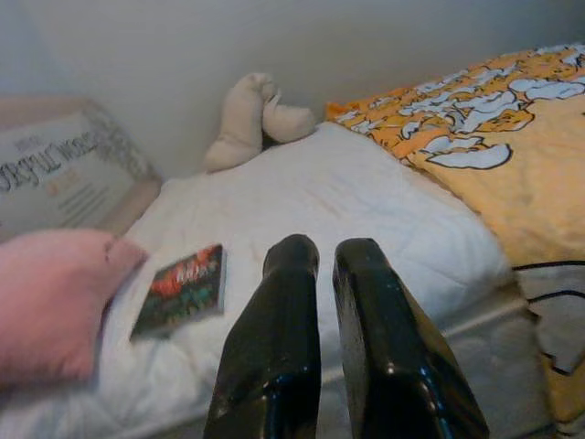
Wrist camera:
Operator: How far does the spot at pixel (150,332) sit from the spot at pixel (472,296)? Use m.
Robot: 0.452 m
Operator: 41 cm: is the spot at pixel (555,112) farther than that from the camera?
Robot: yes
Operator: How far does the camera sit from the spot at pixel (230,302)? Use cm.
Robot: 55.2 cm
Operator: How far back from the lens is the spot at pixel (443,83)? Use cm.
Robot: 137.4 cm
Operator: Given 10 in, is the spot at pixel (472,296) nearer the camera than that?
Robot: no
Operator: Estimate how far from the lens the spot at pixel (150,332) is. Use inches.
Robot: 21.3 in
